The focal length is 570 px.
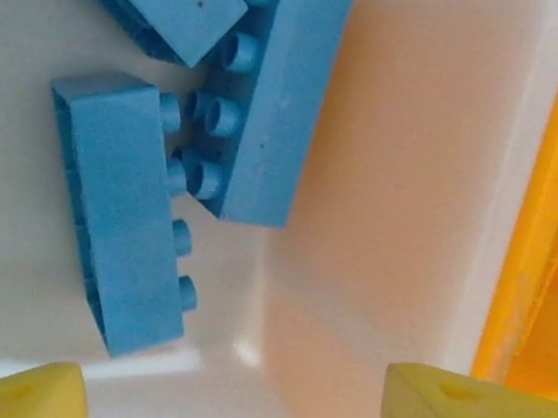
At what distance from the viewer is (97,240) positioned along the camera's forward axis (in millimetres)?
124

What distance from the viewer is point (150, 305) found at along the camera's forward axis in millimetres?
134

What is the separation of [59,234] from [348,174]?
0.08m

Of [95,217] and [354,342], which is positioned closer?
[95,217]

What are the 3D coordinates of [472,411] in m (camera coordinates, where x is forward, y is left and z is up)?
(0.075, -0.024, -0.026)

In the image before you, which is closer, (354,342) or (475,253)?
(475,253)

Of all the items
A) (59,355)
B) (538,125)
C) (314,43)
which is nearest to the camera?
(538,125)

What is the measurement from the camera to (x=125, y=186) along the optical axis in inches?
4.82

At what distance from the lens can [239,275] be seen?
18.4 centimetres

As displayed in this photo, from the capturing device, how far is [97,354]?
0.557 feet

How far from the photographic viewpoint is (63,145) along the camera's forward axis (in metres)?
0.13

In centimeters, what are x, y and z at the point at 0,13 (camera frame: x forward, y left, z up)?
(12.7, 6.7, 4.7)

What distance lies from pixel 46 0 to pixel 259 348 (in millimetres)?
124

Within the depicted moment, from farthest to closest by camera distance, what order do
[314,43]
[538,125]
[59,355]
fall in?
[59,355] → [314,43] → [538,125]

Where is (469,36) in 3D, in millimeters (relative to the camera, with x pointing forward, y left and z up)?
(121, -40, 37)

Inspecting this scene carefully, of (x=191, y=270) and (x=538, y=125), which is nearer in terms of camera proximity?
(x=538, y=125)

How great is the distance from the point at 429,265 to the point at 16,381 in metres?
0.09

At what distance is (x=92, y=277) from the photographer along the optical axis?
13.4 centimetres

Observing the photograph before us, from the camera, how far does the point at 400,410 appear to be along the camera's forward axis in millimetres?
88

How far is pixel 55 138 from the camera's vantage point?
0.469 ft

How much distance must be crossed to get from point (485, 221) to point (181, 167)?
6.6cm
